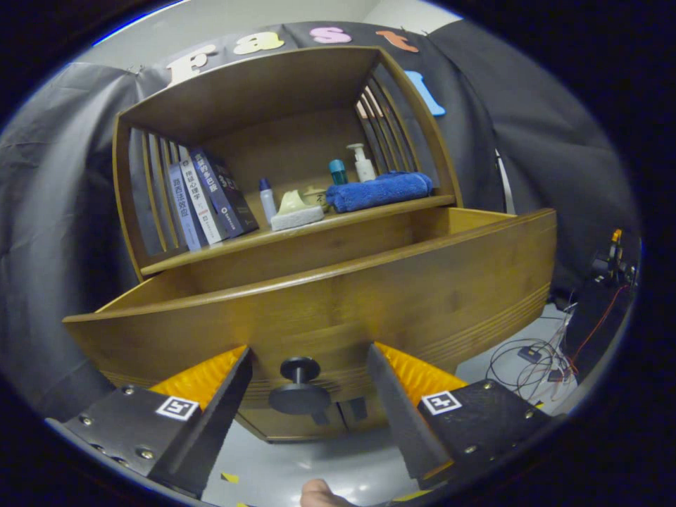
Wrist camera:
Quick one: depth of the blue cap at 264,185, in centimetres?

53.5

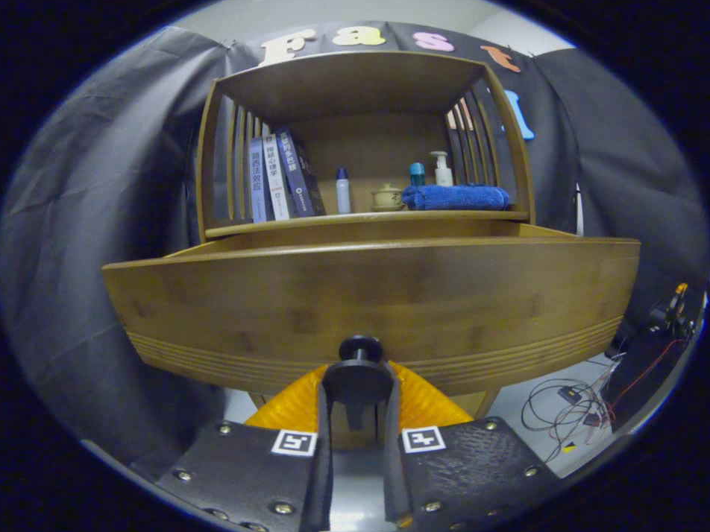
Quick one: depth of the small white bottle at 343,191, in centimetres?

57.3

